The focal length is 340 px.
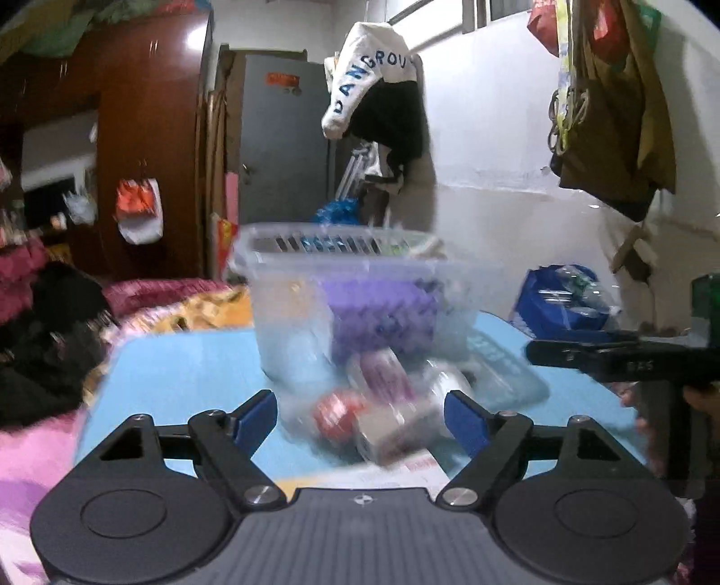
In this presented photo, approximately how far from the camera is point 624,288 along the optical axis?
2.025 ft

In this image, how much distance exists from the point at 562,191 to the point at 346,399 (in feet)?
2.863

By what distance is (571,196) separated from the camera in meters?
0.737

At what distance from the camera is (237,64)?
198.0cm

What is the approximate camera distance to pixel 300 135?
235.3cm

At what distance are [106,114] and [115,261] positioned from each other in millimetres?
1082

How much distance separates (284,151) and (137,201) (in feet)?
3.894

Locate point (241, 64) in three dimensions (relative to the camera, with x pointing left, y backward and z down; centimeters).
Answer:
(93.9, -196.7, -202.5)

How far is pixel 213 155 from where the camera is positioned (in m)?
2.176

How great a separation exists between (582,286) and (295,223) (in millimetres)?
2326

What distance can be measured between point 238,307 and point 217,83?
219.7 centimetres

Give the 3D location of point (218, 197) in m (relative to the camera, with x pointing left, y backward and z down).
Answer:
(1.090, -2.300, -0.940)

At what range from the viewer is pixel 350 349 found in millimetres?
337

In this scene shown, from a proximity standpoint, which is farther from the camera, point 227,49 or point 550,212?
point 227,49

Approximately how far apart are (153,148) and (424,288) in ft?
7.568

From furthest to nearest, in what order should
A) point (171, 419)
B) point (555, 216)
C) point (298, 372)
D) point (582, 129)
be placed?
1. point (555, 216)
2. point (582, 129)
3. point (298, 372)
4. point (171, 419)

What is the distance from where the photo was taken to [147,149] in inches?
67.43

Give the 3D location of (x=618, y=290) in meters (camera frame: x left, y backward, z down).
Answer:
(-0.628, -0.635, -0.072)

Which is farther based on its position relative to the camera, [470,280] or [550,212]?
[550,212]

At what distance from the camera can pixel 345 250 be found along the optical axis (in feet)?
1.486

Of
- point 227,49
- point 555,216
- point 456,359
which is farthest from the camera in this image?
point 227,49

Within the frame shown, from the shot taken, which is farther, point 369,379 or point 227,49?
point 227,49

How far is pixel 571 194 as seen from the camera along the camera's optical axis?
73.5 cm
